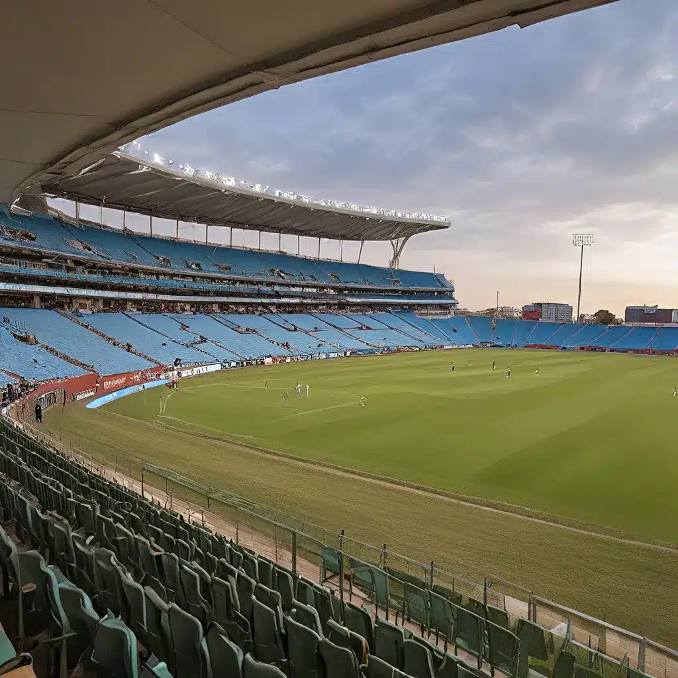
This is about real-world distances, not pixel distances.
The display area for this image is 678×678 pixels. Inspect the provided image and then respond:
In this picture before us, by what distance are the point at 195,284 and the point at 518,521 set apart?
2229 inches

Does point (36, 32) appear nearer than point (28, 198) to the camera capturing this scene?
Yes

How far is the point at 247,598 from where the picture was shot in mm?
5668

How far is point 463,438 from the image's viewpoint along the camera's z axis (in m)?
21.4

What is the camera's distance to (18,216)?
48500 millimetres

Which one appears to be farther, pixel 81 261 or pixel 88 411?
pixel 81 261

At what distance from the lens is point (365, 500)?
553 inches

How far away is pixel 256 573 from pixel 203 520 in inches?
150

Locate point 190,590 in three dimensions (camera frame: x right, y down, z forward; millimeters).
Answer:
(-1726, 2917, 5672)

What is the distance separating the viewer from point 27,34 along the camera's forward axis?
4.73 m

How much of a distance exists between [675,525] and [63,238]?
55.5 m

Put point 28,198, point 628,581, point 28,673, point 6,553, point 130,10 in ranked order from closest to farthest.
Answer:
point 28,673 → point 130,10 → point 6,553 → point 628,581 → point 28,198

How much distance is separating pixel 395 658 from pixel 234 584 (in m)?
2.06

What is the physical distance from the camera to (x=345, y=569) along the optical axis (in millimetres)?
9227

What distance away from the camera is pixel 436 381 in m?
39.5

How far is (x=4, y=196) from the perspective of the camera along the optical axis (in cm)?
1156

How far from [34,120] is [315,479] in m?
12.4

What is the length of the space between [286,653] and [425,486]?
1119cm

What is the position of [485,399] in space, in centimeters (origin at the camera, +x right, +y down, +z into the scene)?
(941, 389, 3133)

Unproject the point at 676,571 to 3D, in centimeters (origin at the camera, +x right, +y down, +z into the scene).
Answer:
(710, 488, 1028)

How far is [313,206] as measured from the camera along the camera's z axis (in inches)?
2440

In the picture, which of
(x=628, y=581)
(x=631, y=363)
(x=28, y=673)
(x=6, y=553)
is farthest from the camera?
(x=631, y=363)

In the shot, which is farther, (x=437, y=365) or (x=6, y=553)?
(x=437, y=365)
